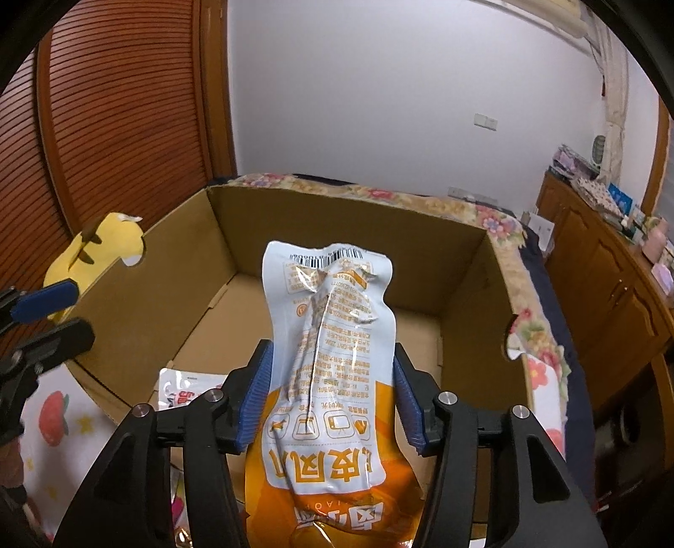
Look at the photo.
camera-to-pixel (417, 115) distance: 56.8 inches.
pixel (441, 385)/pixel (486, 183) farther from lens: Pixel (486, 183).
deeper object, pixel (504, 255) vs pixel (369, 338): Pixel (504, 255).
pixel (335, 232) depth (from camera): 10.0 inches.
